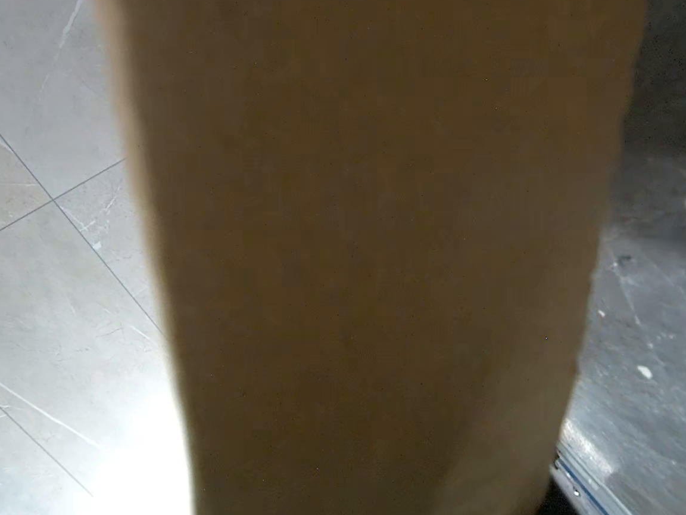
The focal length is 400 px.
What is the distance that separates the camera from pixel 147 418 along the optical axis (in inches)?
31.37

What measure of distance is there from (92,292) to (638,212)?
31.22 inches

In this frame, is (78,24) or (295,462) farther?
(78,24)

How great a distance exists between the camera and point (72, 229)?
2.316 ft

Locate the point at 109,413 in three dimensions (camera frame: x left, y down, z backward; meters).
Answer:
(0.388, 0.246, -0.786)

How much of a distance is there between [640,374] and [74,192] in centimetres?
76.9

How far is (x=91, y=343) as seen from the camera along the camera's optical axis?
752 millimetres

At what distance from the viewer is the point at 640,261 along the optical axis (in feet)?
0.39

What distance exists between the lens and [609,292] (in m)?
0.15

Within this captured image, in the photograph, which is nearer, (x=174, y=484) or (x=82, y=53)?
(x=82, y=53)

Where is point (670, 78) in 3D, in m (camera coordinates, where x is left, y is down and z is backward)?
(-0.073, -0.037, -0.076)

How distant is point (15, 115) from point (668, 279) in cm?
81.6

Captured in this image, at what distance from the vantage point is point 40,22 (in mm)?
633

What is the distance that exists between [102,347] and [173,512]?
0.33 metres

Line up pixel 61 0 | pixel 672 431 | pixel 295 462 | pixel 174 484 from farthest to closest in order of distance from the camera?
pixel 174 484, pixel 61 0, pixel 672 431, pixel 295 462

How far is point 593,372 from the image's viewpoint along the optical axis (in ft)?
0.68

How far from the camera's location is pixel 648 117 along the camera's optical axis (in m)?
0.09

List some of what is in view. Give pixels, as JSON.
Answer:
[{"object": "board", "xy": [369, 178]}]
